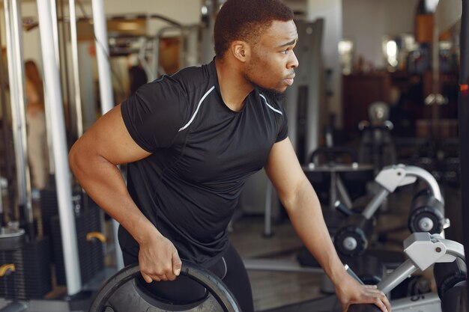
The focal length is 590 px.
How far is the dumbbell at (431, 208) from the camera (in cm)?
211.3
